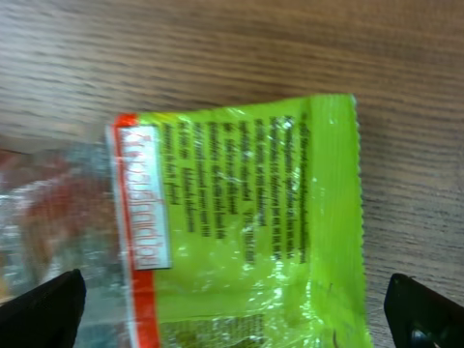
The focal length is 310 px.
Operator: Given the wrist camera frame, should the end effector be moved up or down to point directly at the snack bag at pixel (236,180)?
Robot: Up.
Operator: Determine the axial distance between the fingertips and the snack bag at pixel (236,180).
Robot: Approx. 1.1 in.
